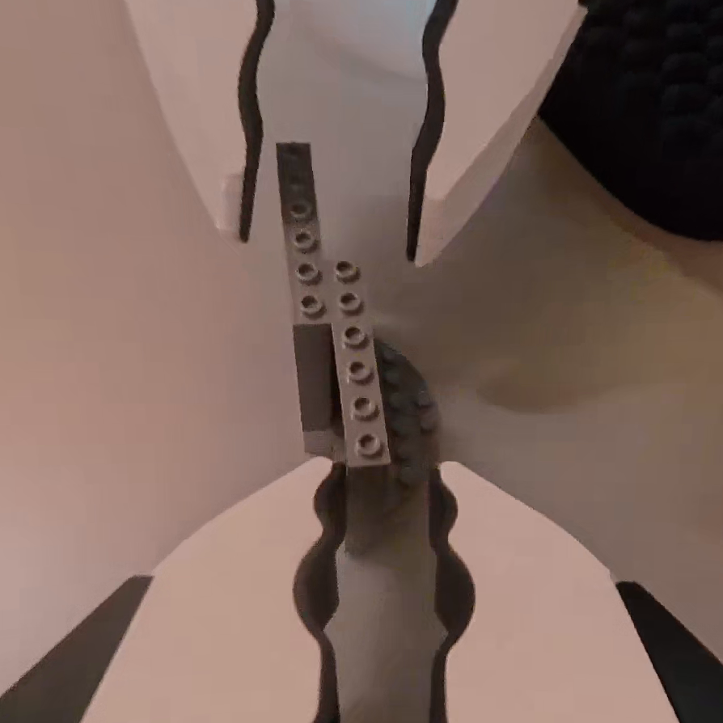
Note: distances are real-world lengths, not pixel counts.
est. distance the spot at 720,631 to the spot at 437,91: 15.3 centimetres
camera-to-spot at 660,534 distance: 18.0 centimetres
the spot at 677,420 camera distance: 20.1 centimetres
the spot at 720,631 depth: 16.5 centimetres
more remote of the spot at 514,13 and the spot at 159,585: The spot at 514,13
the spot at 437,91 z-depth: 14.1 centimetres
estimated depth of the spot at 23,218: 22.7 centimetres
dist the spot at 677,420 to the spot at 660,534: 3.9 centimetres
